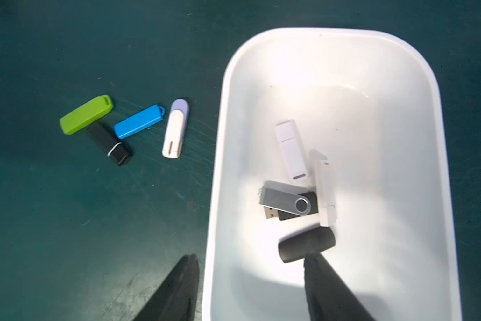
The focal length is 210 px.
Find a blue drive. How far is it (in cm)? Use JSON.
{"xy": [145, 118], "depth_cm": 23.7}
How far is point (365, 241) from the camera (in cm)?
20.8
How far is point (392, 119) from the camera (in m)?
0.206
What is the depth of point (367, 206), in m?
0.214
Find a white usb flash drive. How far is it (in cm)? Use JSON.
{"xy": [180, 110], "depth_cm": 23.5}
